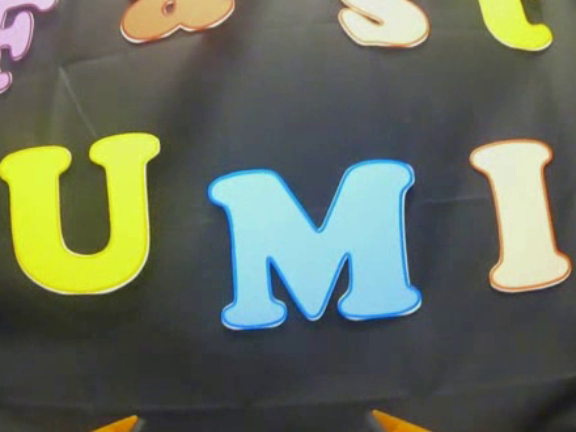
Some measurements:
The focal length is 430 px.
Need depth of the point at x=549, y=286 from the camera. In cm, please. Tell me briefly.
The camera sees the point at x=549, y=286 at a depth of 69.0 cm.
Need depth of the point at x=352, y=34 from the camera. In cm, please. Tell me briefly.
The camera sees the point at x=352, y=34 at a depth of 74.9 cm.
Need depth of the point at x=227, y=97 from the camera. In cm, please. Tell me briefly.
The camera sees the point at x=227, y=97 at a depth of 75.3 cm.
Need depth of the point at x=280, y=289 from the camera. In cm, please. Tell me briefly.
The camera sees the point at x=280, y=289 at a depth of 73.5 cm.
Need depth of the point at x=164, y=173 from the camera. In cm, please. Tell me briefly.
The camera sees the point at x=164, y=173 at a depth of 74.7 cm.
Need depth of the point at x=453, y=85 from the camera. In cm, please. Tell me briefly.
The camera sees the point at x=453, y=85 at a depth of 73.1 cm.
